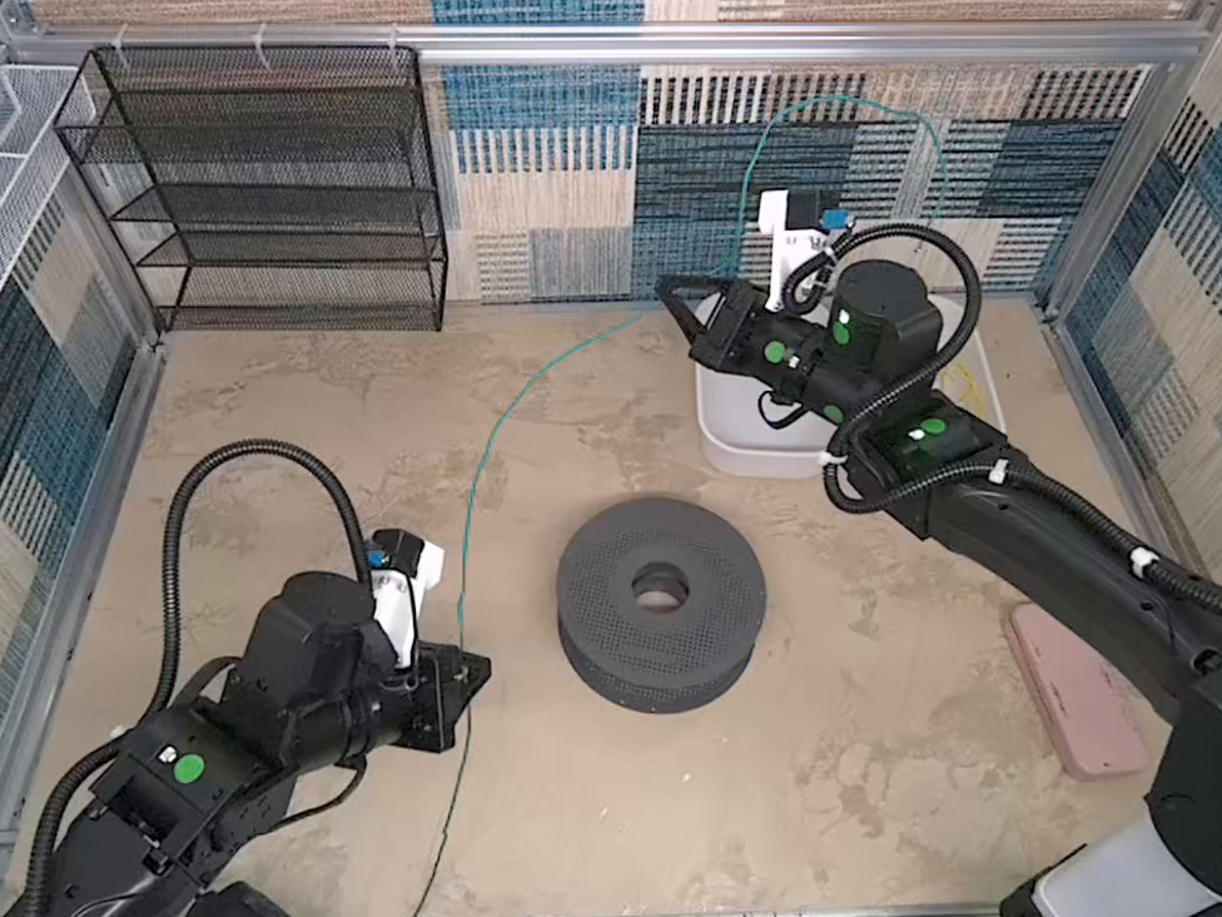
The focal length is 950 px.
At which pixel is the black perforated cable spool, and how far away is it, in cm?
(691, 655), 86.1 cm
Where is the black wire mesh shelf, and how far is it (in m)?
(242, 188), 1.127 m
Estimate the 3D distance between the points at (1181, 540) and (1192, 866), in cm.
67.1
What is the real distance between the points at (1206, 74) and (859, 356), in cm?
68.7
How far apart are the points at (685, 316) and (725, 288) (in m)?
0.04
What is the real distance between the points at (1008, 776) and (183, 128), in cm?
106.4
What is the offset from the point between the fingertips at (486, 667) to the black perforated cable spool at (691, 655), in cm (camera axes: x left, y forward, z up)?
-17.5, 12.8, -2.6
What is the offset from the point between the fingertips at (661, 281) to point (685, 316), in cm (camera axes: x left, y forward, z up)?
-1.6, -2.6, -3.1
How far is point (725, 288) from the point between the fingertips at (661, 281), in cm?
7.0
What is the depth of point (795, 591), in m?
0.97
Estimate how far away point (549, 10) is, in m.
0.97
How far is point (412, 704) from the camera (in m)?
0.64
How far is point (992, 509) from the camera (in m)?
0.56
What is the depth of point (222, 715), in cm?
55.4
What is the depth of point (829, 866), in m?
0.81
